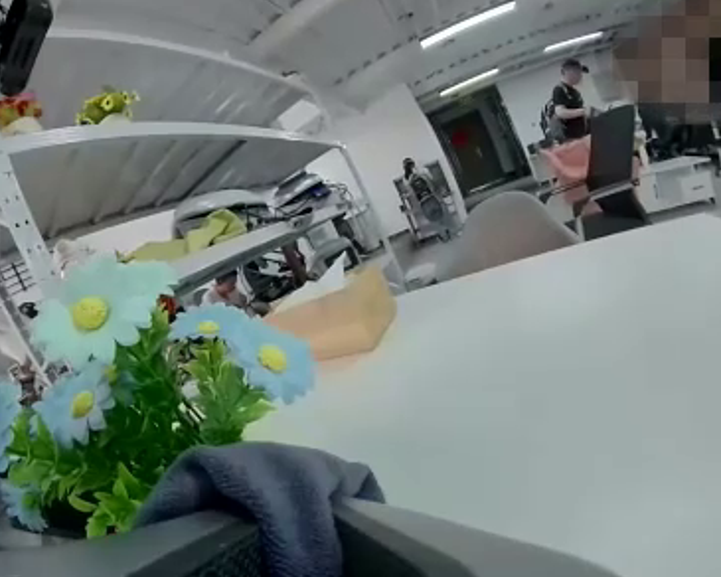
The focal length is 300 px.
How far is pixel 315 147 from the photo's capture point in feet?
5.836

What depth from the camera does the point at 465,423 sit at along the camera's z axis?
0.185m

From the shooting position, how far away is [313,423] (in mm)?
256

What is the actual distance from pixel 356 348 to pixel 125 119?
0.944 metres

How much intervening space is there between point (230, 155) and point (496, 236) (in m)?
1.134

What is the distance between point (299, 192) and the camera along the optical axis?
64.30 inches

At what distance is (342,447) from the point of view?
0.208 meters

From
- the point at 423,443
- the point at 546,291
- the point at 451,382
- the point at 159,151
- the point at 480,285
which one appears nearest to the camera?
the point at 423,443

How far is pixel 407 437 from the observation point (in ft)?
0.634

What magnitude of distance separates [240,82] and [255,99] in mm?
285

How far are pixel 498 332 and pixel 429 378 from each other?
0.273 ft

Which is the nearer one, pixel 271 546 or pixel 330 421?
pixel 271 546

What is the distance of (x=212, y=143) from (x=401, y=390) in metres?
1.222

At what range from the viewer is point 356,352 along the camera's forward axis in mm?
364

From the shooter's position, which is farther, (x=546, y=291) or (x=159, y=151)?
(x=159, y=151)

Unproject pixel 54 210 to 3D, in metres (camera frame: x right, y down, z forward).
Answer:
(-0.980, -0.321, 0.691)

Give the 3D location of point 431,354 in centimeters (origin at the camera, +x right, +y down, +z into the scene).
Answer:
(7.1, 6.3, 29.1)

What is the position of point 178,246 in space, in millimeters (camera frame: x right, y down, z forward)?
(-583, -161, 876)

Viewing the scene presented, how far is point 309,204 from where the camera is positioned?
1.633m

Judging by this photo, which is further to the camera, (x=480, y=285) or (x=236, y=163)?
(x=236, y=163)

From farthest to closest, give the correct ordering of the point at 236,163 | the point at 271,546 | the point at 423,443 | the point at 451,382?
the point at 236,163
the point at 451,382
the point at 423,443
the point at 271,546

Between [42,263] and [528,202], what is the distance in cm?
127.8

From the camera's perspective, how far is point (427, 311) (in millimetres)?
403
